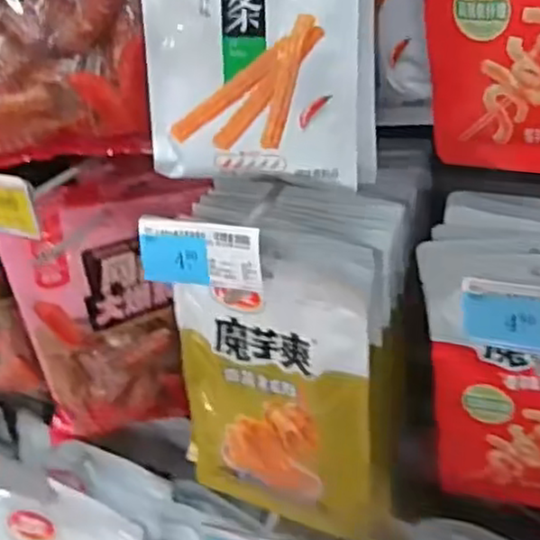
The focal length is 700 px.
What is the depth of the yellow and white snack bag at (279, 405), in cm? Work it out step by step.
Endpoints: (274, 232), (293, 522)
Actual span: about 23.2 cm
Span in the image = sqrt((293 - 274)^2 + (522 - 232)^2) = 291 px
Distance from the camera = focal length * actual span / span in the image = 700 * 23.2 / 291 = 55.8 cm
